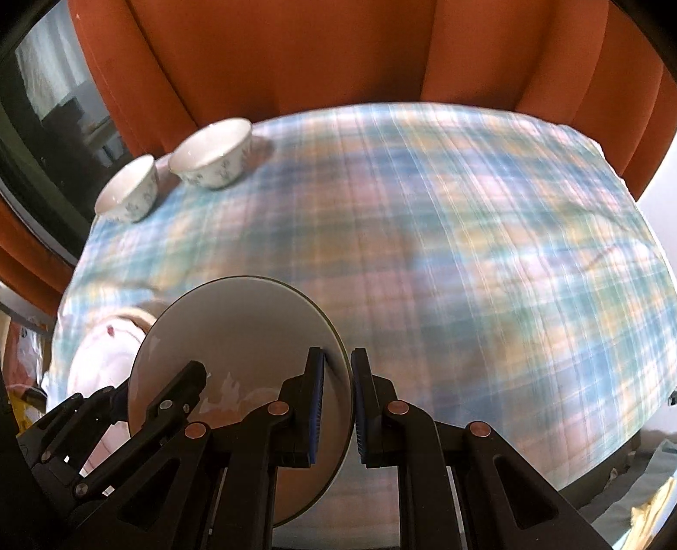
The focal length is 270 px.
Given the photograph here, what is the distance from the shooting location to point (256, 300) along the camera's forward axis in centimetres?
13.4

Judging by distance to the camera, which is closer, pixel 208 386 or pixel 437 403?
pixel 208 386

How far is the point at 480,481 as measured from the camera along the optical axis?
0.044 meters

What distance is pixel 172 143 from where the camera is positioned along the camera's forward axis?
0.417 meters

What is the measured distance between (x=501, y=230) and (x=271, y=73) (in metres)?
0.426

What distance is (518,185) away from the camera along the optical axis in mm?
302

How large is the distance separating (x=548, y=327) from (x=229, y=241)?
0.357m

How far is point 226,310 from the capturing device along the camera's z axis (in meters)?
0.138

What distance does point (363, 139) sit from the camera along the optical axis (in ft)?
1.208

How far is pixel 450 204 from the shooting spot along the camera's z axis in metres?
0.289

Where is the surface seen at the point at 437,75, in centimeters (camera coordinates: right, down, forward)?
(17.4, -35.4, 35.0)

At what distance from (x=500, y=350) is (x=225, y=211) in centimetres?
34.4

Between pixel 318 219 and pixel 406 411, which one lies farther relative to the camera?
pixel 318 219

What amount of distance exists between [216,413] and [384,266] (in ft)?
0.627

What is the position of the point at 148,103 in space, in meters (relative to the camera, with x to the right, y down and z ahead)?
(-0.346, -0.324, 0.319)

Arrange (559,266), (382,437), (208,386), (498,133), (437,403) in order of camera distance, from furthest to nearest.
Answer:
(498,133) → (559,266) → (437,403) → (208,386) → (382,437)

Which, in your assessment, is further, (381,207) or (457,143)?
(457,143)

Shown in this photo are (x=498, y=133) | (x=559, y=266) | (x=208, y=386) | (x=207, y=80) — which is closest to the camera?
(x=208, y=386)

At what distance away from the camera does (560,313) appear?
8.16 inches

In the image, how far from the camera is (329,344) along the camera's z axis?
0.114 meters

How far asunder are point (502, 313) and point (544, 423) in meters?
0.118

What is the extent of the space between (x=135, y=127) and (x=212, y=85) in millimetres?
209

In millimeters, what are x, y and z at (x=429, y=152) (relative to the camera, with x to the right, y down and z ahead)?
(131, -177, 342)
